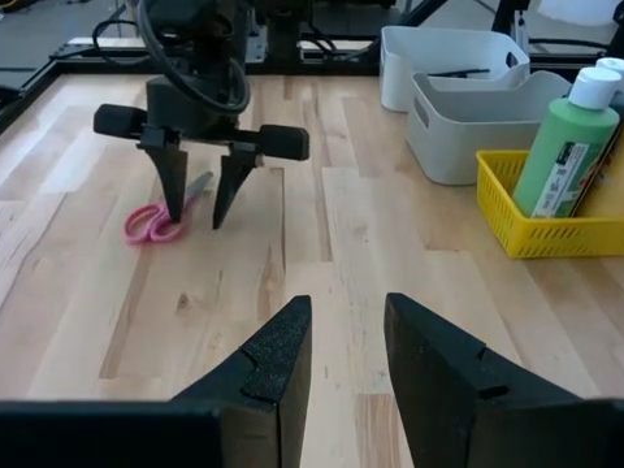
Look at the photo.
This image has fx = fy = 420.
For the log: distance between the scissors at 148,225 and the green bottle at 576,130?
Around 373 millimetres.
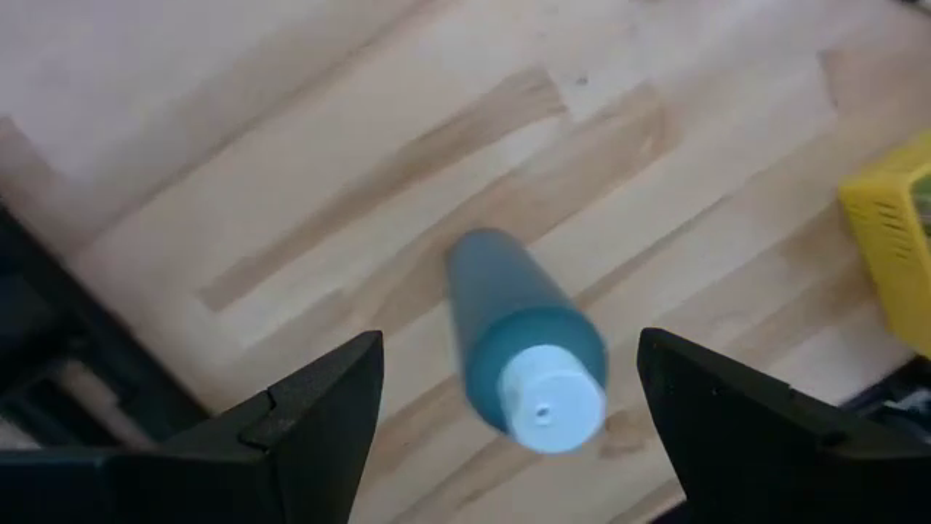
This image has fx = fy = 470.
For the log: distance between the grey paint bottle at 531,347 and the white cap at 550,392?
Around 16 millimetres.
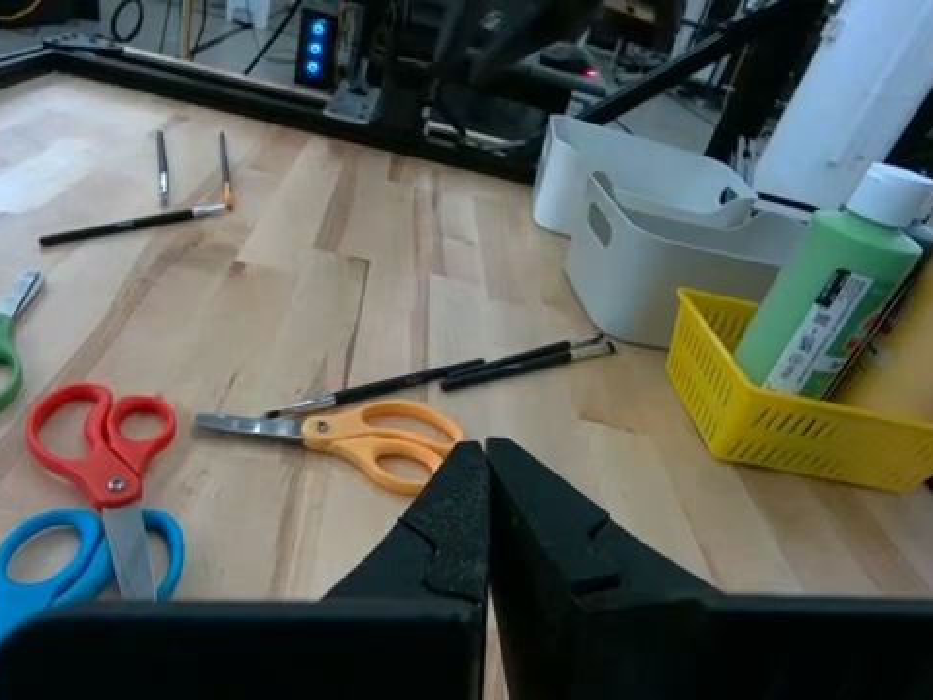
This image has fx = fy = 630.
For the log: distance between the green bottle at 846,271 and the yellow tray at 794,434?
Around 90 millimetres.
